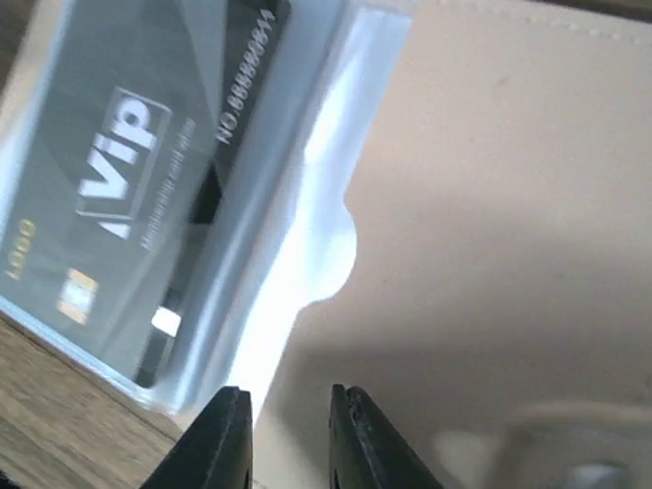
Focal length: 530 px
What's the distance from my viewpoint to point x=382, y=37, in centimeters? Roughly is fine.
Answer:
10 cm.
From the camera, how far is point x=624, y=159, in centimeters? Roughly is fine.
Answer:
9 cm.
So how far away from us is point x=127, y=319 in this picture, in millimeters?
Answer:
114 mm.
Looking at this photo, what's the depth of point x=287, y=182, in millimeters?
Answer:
108 mm.
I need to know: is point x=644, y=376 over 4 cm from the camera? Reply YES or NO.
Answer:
YES.
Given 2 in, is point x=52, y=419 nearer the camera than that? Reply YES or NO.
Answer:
NO.
